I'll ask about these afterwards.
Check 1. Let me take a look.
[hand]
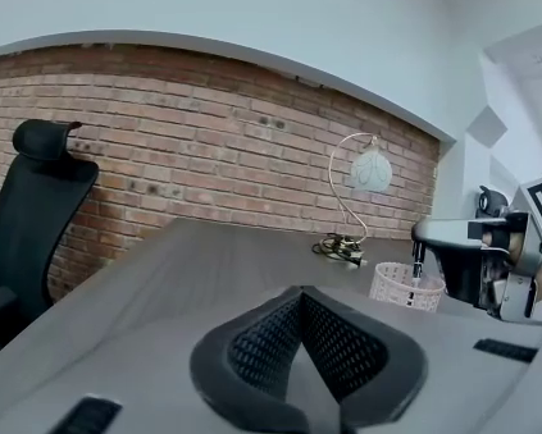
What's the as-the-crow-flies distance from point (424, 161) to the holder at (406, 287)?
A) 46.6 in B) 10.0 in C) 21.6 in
A)

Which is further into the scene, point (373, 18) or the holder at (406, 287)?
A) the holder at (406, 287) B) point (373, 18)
B)

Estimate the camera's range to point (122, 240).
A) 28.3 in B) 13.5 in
A)

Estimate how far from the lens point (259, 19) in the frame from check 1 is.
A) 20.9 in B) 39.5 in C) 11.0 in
A)

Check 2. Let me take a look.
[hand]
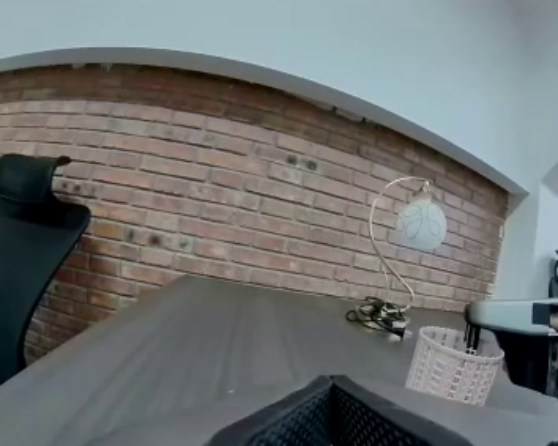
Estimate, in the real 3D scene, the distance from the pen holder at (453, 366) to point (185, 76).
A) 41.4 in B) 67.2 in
A)

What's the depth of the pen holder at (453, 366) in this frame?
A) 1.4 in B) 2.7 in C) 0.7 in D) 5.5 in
D)

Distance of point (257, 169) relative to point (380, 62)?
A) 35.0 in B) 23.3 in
B)

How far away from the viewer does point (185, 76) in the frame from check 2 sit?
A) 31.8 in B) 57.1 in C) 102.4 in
A)

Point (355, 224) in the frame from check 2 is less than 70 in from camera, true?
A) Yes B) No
A)

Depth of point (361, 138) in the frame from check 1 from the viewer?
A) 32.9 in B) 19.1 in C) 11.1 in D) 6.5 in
A)

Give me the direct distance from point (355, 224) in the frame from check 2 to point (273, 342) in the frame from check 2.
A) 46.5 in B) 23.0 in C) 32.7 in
B)

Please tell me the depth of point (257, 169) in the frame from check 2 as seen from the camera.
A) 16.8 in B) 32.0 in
B)

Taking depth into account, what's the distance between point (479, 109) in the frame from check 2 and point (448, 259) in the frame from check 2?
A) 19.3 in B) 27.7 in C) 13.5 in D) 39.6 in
B)

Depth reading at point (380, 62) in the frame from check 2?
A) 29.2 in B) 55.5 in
A)

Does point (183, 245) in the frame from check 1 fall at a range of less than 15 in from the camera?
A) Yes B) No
B)

